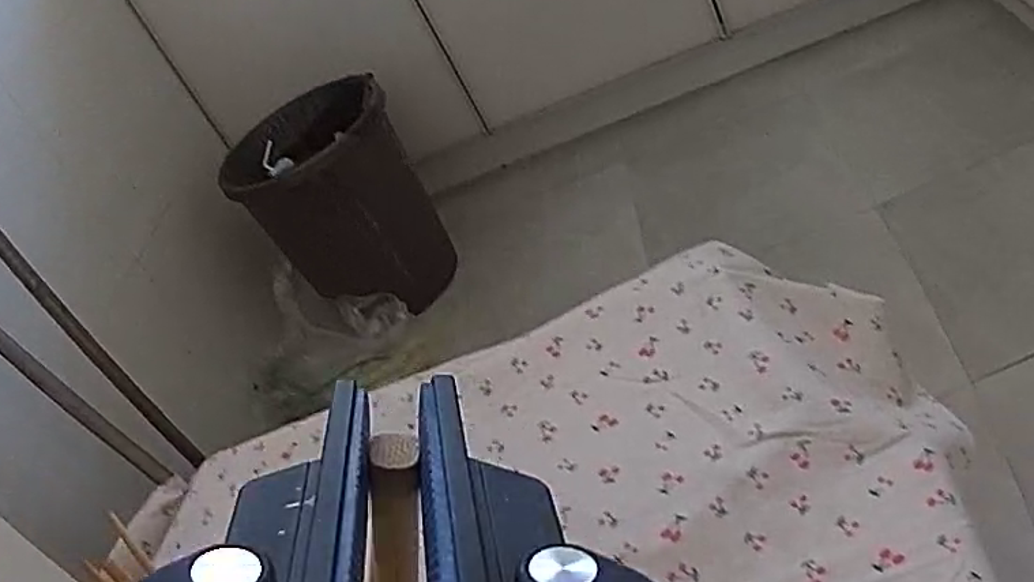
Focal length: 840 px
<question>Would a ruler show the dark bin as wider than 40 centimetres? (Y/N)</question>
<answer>N</answer>
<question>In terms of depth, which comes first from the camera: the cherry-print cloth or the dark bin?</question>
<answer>From the camera's viewpoint, the closer of the cherry-print cloth and the dark bin is the cherry-print cloth.</answer>
